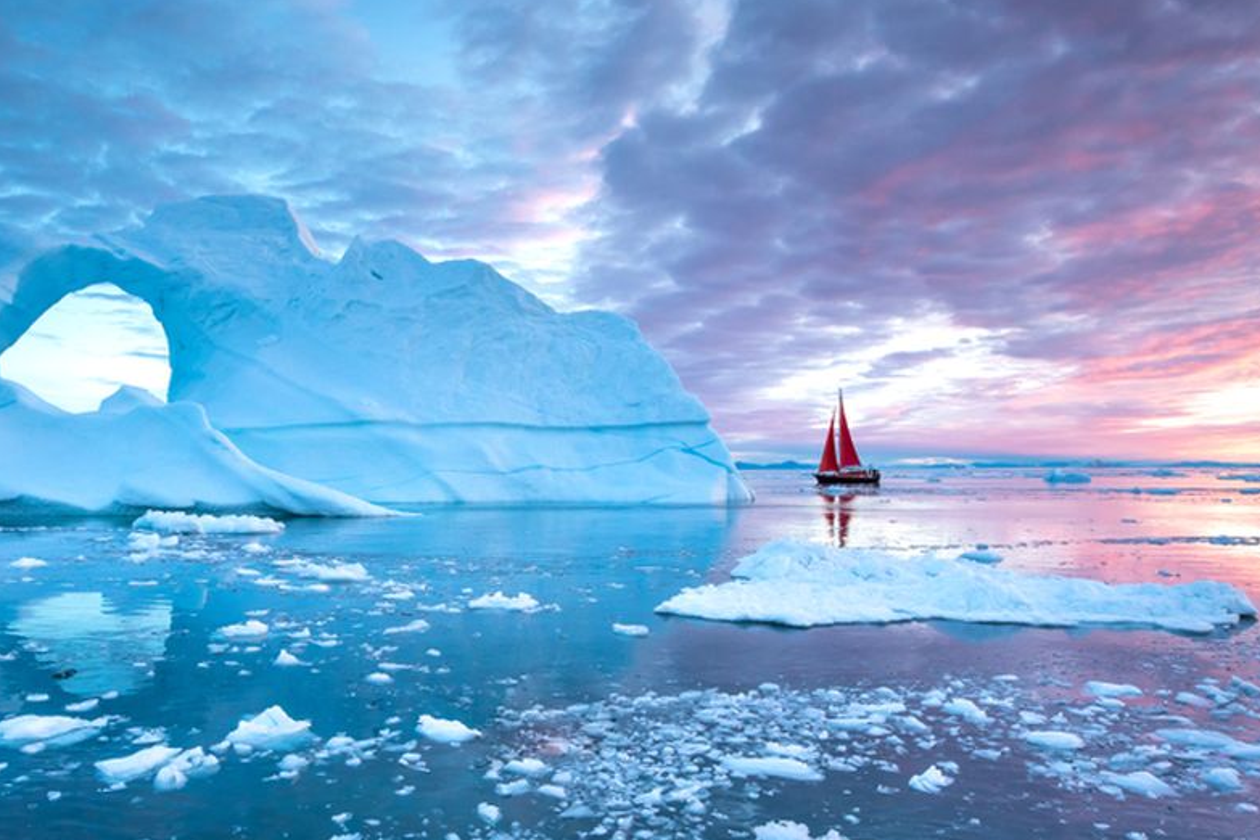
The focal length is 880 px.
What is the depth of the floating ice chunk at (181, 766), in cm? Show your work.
Endpoints: (152, 784), (214, 754)
Physical size ≈ 32.9 cm
Size in the image = √((214 - 152)² + (784 - 754)²) = 69 px
Distance from the camera = focal length × physical size / size in the image = 880 × 32.9 / 69 = 419.6 cm
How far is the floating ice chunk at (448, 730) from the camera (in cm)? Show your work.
Endpoints: (416, 723), (480, 735)
Physical size ≈ 35.4 cm
Size in the image = √((480 - 416)² + (735 - 723)²) = 65 px
Distance from the camera = focal length × physical size / size in the image = 880 × 35.4 / 65 = 479.3 cm
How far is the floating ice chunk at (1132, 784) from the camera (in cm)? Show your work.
Endpoints: (1098, 774), (1173, 789)
Physical size ≈ 35.3 cm
Size in the image = √((1173 - 1098)² + (789 - 774)²) = 76 px
Distance from the camera = focal length × physical size / size in the image = 880 × 35.3 / 76 = 408.7 cm
